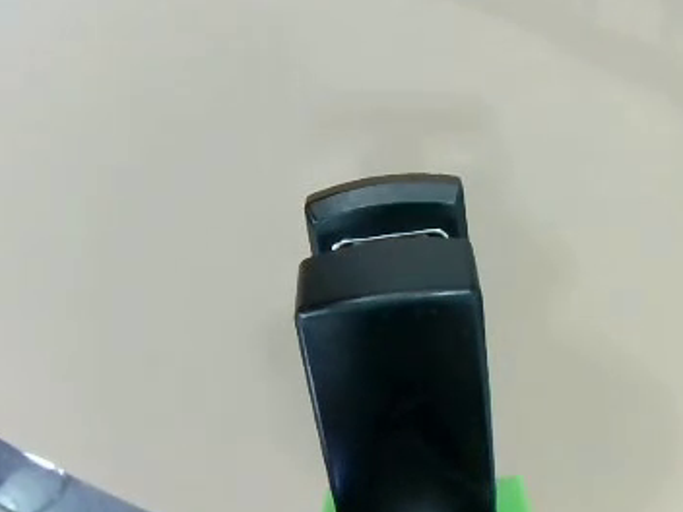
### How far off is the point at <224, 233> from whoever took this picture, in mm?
371 mm or so.

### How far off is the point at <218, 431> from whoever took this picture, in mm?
392 mm or so.

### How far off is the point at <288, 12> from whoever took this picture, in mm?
346 mm or so.

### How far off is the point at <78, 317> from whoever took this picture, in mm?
394 mm or so.

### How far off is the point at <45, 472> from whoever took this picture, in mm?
1473 mm or so.

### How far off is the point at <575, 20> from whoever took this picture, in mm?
325 mm or so.

